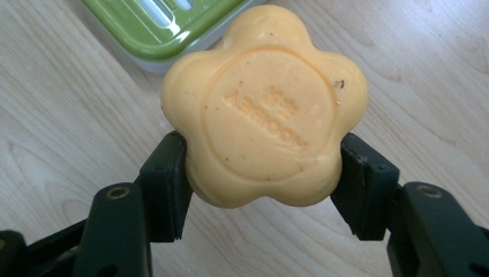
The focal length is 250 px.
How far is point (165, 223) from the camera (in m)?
0.069
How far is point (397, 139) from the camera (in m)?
0.172
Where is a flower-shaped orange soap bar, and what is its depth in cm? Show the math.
Pixel: (263, 96)
Endpoints: (188, 176), (346, 58)
Apparent size = √((346 - 188)² + (176 - 58)²) = 197 px
Real size ≈ 5.8 cm
Depth = focal length · real size / apparent size = 250 · 5.8 / 197 = 7.4 cm
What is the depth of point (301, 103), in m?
0.067
